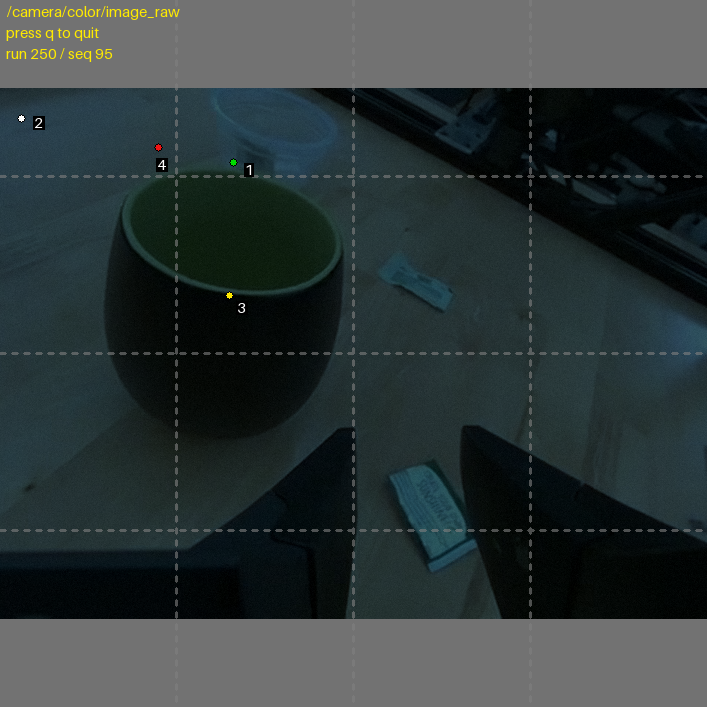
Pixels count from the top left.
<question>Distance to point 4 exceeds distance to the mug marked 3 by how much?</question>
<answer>0.241 metres.</answer>
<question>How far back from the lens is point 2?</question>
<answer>0.375 metres.</answer>
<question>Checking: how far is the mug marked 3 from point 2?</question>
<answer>0.343 metres.</answer>
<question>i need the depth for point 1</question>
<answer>0.406 metres.</answer>
